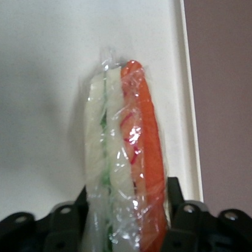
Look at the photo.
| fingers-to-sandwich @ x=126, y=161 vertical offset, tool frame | 2.4 cm up. |
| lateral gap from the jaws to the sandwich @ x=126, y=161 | 0.4 cm to the left. |
